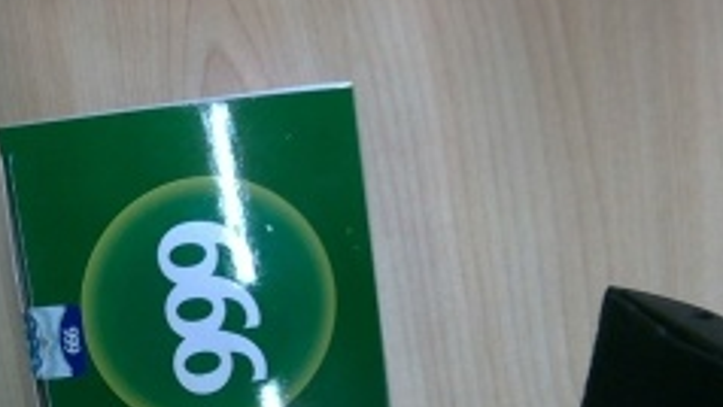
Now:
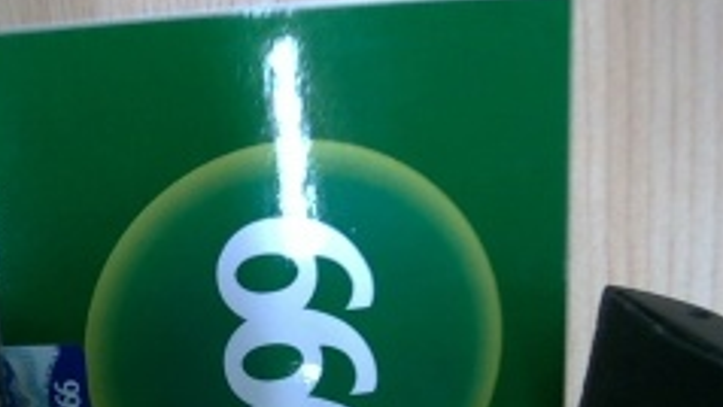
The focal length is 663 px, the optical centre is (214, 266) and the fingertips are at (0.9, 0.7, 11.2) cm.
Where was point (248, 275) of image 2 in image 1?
[176, 256]
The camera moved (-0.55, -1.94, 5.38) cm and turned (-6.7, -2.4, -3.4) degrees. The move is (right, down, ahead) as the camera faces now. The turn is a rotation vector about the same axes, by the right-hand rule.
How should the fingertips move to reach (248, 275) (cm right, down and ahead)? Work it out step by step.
Match in image 1: (176, 256)
Lens distortion: small
Corrected for the turn = (176, 256) rotated by (6.7, 2.4, 3.4) degrees = (207, 177)
Disparity in y = 177 - 275 = -98 px
Pixels from centre = 177 - 266 = -89 px
Depth = (focal length * move down - pixels from centre * move ahead) / disparity = (663 * (-1.94) - (-89) * 5.38) / (-98) = (-1286.22 - (-478.82)) / (-98) = -807.4 / (-98) = 8.2 cm
Right of the camera = (x - centre x) * depth / focal length = (248 - 214) * 8.2 / 663 = 0.4 cm
Down from the camera = (y - centre y) * depth / focal length = (275 - 266) * 8.2 / 663 = 0.1 cm
Offset = (right, down, depth) - fingertips = (0.4, 0.1, 8.2) - (0.9, 0.7, 11.2) = (-0.5, -0.6, -3.0) cm
If I closed now, would that point be between the fingertips? maybe
